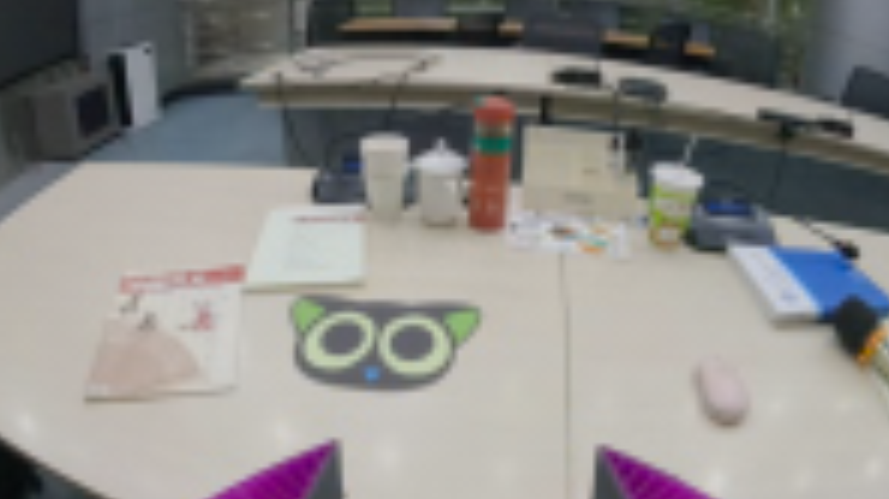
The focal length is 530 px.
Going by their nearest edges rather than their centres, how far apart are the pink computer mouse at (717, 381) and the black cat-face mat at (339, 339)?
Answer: 283 mm
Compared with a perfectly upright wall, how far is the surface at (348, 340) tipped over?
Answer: 89 deg
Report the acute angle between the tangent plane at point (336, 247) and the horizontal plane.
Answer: 1 deg
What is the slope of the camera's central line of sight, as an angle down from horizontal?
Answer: 30 deg
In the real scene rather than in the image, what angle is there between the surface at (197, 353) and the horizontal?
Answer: 0 deg
